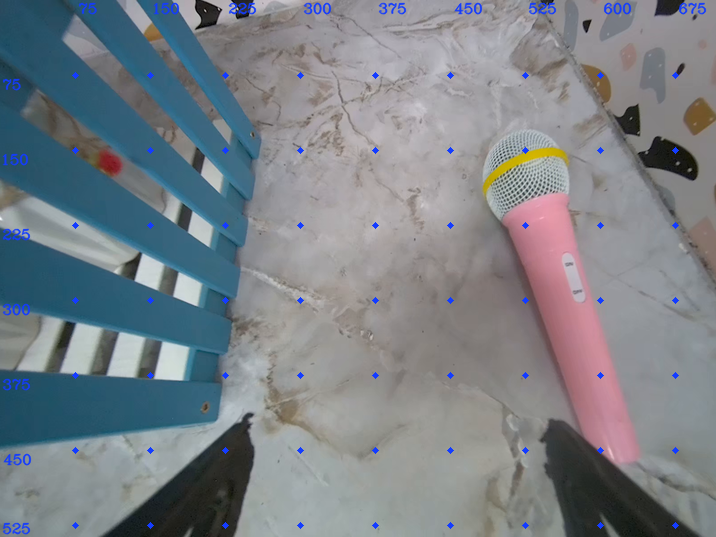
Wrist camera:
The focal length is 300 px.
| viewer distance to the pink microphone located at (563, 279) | 164 mm |
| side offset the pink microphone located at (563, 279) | right by 88 mm |
